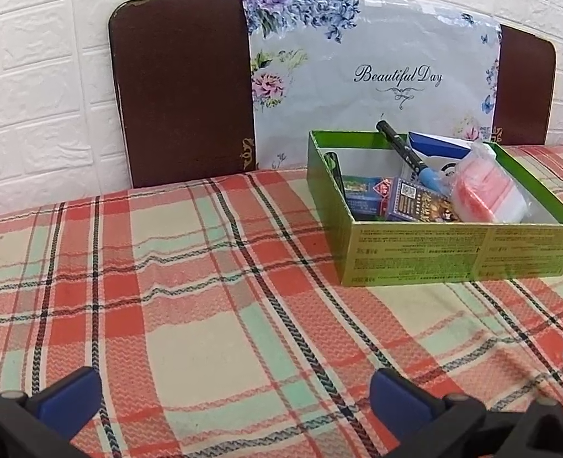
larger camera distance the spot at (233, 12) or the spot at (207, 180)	spot at (207, 180)
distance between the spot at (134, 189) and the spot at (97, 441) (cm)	37.0
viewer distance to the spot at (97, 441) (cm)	22.1
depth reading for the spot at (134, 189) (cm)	52.8
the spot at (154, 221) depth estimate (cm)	45.3
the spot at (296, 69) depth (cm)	53.2
